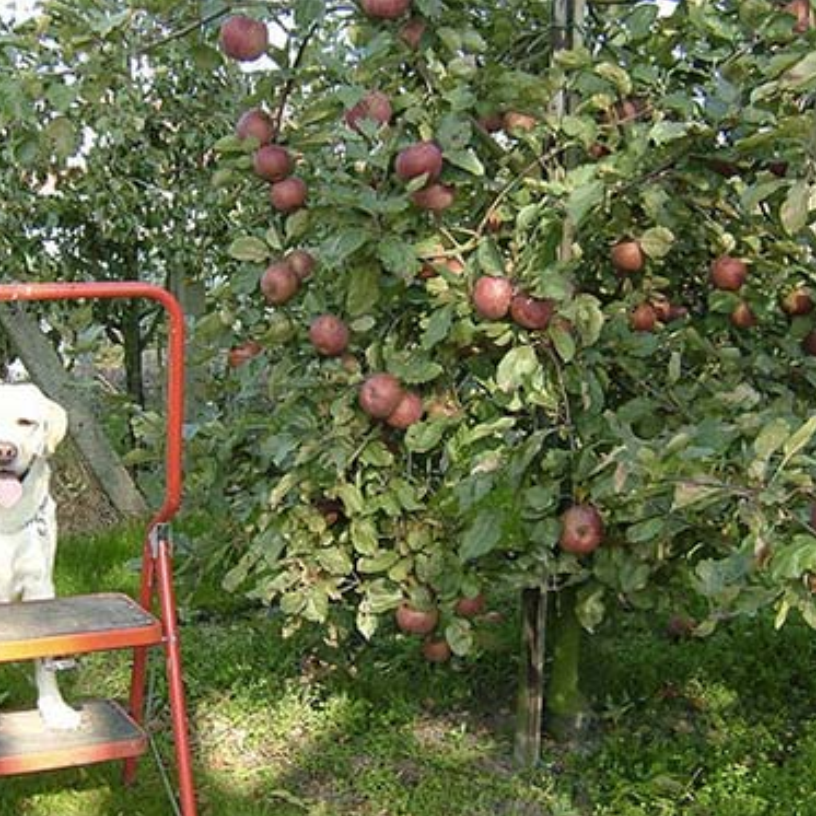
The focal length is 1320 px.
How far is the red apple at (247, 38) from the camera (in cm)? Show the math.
Endpoints: (219, 38), (269, 38)
True size ≈ 9.9 cm
Size in pixels = 269 − 219 = 50 px
Distance from the camera = focal length × true size ÷ size in pixels = 1320 × 9.9 ÷ 50 = 261.4 cm
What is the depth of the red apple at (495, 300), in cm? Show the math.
Endpoints: (493, 275), (493, 320)
True size ≈ 8.7 cm
Size in pixels = 320 − 275 = 45 px
Distance from the camera = focal length × true size ÷ size in pixels = 1320 × 8.7 ÷ 45 = 255.2 cm
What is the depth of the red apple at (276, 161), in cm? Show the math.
Endpoints: (252, 163), (294, 163)
True size ≈ 8.7 cm
Size in pixels = 294 − 252 = 42 px
Distance from the camera = focal length × true size ÷ size in pixels = 1320 × 8.7 ÷ 42 = 273.4 cm
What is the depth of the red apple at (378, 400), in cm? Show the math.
Endpoints: (381, 372), (381, 421)
True size ≈ 10.2 cm
Size in pixels = 421 − 372 = 49 px
Distance from the camera = focal length × true size ÷ size in pixels = 1320 × 10.2 ÷ 49 = 274.8 cm
